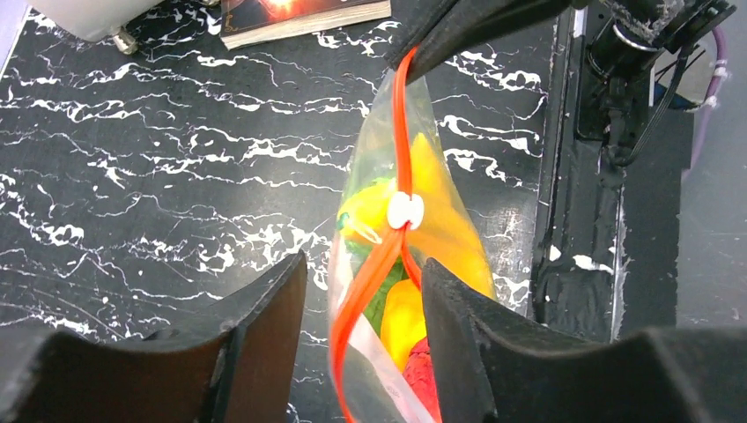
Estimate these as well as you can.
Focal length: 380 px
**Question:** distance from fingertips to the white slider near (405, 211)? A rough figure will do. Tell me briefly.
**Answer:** 1 inch away.

